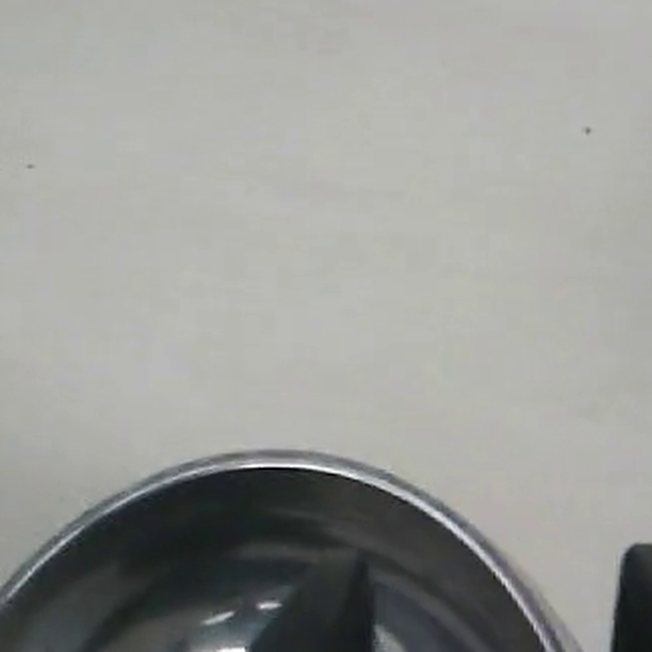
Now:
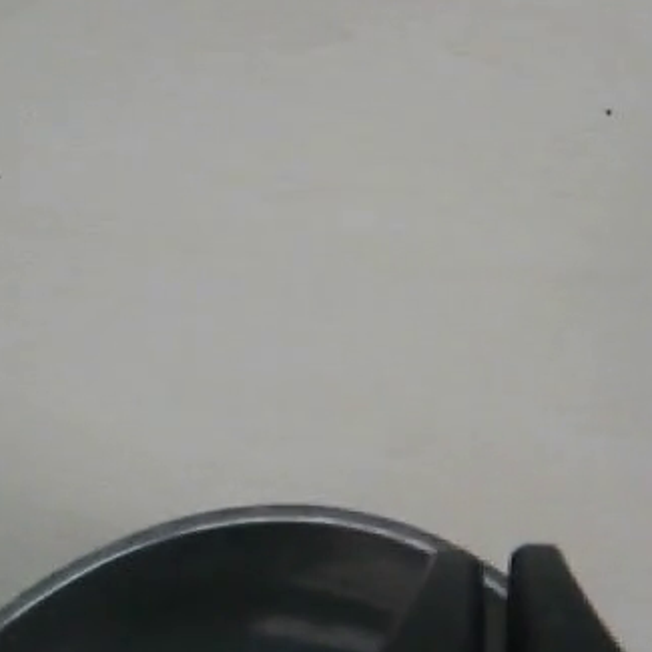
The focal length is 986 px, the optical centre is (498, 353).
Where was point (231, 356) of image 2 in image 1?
[234, 339]
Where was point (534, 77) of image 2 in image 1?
[513, 94]
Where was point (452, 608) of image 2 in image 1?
on the gripper
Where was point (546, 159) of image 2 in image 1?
[521, 171]
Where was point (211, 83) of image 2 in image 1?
[218, 87]
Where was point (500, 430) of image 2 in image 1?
[472, 412]
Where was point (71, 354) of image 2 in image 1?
[89, 332]
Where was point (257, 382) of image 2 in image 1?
[257, 363]
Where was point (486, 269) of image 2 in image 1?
[464, 269]
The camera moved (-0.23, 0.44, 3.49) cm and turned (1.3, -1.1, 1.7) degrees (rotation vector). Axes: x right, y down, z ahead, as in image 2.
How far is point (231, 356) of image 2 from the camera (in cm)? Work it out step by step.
Match in image 1: (234, 339)
Lens distortion: small
Corrected for the turn = (234, 339) rotated by (-1.3, 1.1, -1.7) degrees = (254, 369)
Parallax in x = 254 - 231 = 23 px
Pixels from centre = 254 - 498 = -244 px
Depth = (focal length · move right - pixels from centre · move ahead) / parallax = (986 · (-0.23) - (-244) · 3.49) / 23 = (-226.78 - (-851.56)) / 23 = 624.78 / 23 = 27.2 cm
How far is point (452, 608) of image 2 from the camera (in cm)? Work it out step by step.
Match in image 1: it moves with the camera, so can't triangulate
Depth ≈ 9.9 cm
